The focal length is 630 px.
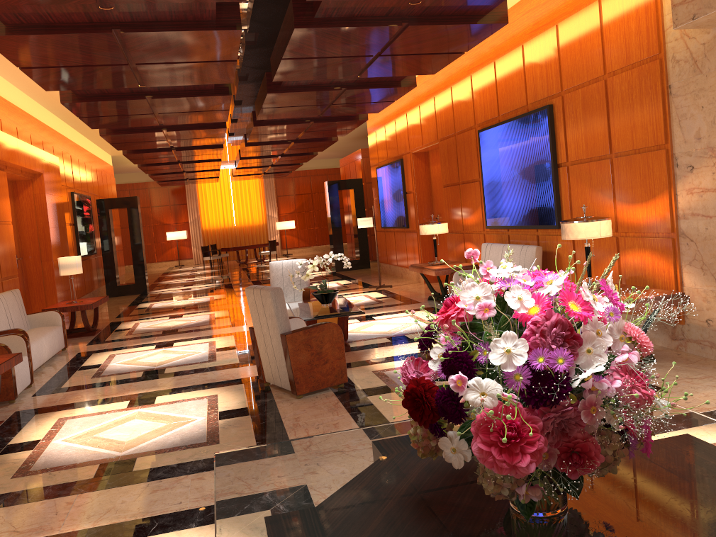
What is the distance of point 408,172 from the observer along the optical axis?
12693 millimetres

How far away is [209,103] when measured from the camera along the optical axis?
8.87m

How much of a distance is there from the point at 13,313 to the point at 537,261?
6587 millimetres

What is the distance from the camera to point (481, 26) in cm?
623

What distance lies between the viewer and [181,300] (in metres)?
13.8

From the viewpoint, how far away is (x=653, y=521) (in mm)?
1475

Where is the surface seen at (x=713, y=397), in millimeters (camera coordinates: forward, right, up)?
(4477, 2507, -906)

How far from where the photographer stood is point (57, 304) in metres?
9.88

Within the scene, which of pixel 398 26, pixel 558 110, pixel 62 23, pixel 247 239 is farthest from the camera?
pixel 247 239

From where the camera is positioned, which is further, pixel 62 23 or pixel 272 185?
pixel 272 185

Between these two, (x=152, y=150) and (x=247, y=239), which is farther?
(x=247, y=239)

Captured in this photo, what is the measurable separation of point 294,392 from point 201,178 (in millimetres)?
18218

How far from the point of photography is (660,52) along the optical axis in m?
5.50

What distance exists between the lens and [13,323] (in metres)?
7.92

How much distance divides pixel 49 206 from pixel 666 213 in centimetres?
993

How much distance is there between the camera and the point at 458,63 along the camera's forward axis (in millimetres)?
9758

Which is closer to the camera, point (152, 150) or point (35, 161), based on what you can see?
point (35, 161)

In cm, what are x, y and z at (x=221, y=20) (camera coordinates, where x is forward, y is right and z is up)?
(557, -123, 223)

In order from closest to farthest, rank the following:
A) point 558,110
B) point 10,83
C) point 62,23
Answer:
point 62,23 < point 558,110 < point 10,83

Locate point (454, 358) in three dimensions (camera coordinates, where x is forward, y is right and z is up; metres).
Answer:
(1.36, 0.21, -0.19)

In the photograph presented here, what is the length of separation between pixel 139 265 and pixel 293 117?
737cm

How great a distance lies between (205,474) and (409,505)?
2.60 m

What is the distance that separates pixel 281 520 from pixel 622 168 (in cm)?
557
